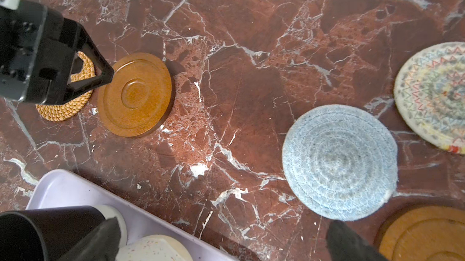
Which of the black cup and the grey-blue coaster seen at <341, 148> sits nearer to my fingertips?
the grey-blue coaster
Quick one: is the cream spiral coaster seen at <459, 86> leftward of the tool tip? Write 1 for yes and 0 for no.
0
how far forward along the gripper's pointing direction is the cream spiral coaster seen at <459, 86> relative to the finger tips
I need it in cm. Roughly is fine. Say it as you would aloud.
thirteen centimetres
